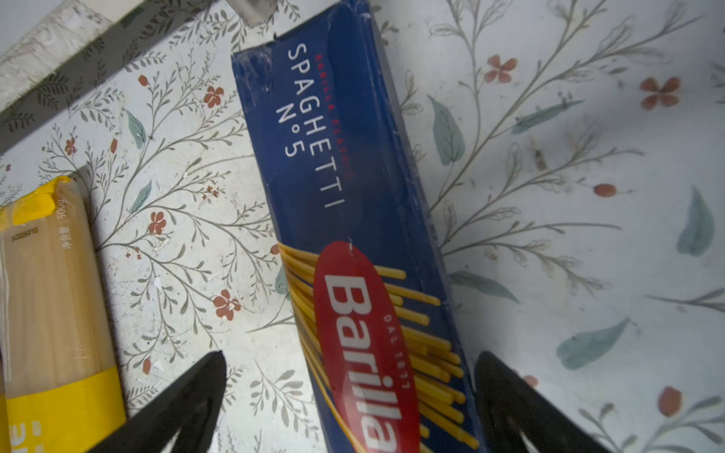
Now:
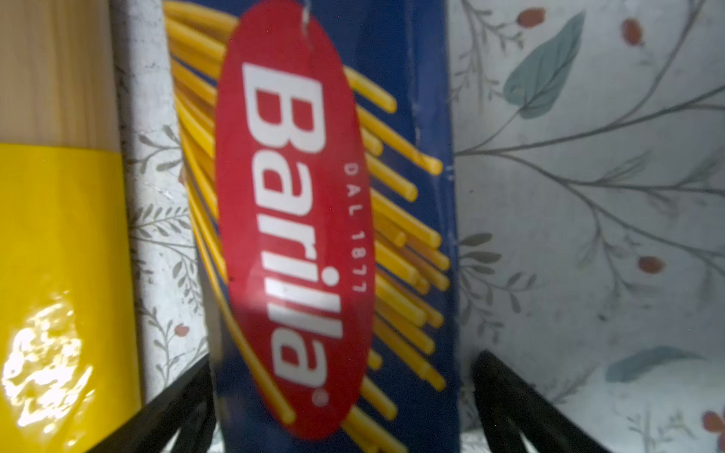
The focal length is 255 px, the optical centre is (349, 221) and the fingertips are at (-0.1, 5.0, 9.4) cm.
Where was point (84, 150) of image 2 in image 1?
[94, 374]
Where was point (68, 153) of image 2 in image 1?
[88, 380]
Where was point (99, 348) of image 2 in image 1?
out of view
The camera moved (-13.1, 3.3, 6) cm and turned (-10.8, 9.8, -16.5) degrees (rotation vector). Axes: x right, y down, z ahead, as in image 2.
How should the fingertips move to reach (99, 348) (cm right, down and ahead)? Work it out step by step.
In image 1: out of view, so can't triangulate
Depth by eye ≈ 9.2 cm
Right of the camera ≈ -9.1 cm
Down from the camera ≈ 4.4 cm
From the fingertips = (right, down, depth) - fingertips = (-9.1, 4.4, 9.2) - (-0.1, 5.0, 9.4) = (-9.0, -0.6, -0.2) cm
Between the fingers? no
